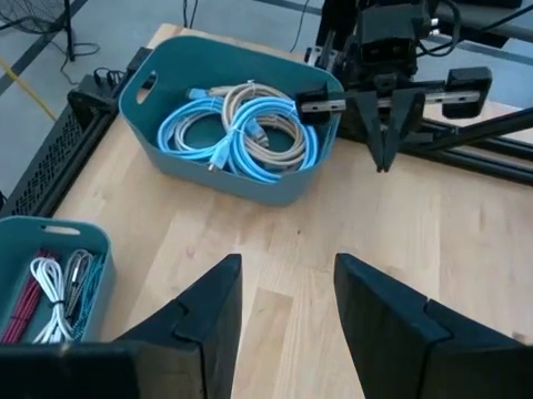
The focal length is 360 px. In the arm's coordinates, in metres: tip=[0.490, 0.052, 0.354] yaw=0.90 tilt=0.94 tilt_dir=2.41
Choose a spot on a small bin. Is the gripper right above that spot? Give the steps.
Small bin: at (18, 239)
Spot straight below the gripper: (238, 392)
Error right in the image ~ -0.269 m
Error up in the image ~ 0.152 m
Image right, in the arm's axes = (cos(yaw), sin(yaw)) = (cos(0.90), sin(0.90)) = (0.622, 0.783)
Image up, in the arm's axes = (-sin(yaw), cos(yaw)) = (-0.783, 0.622)
Move = error right * image right + error up * image up = -0.269 * (0.622, 0.783) + 0.152 * (-0.783, 0.622) = (-0.286, -0.116) m
Goal = tip + move = (0.490, 0.052) + (-0.286, -0.116) = (0.204, -0.064) m
Distance to move = sqrt((-0.286)**2 + (-0.116)**2) = 0.309 m
Lined up (within 0.02 m)? 0.309 >= 0.02, so no
